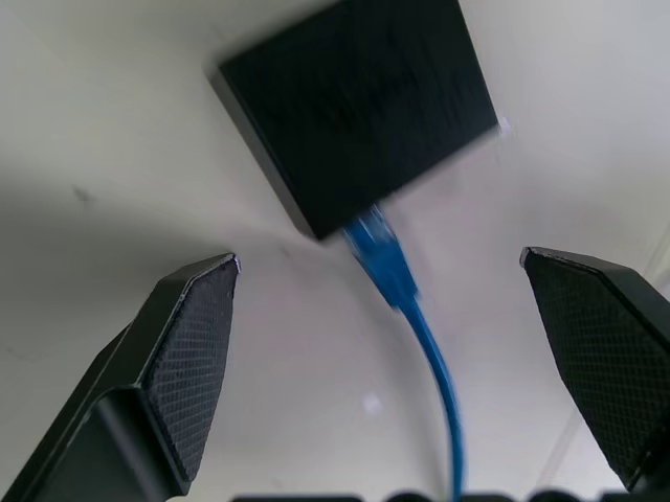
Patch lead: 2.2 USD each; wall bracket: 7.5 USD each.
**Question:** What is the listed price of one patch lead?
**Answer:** 2.2 USD

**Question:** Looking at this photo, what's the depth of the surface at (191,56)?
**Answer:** 8.8 cm.

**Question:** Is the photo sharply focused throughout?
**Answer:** No, much of the photo appears somewhat blurred.

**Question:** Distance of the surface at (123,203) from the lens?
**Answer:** 9.1 cm.

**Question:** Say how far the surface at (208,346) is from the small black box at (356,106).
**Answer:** 5.8 cm.

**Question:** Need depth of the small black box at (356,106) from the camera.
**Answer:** 8.7 cm.

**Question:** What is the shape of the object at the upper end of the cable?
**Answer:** It is box-shaped, with a flat, roughly rectangular top face.

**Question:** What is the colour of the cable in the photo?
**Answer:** Blue

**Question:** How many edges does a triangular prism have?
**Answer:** Nine edges

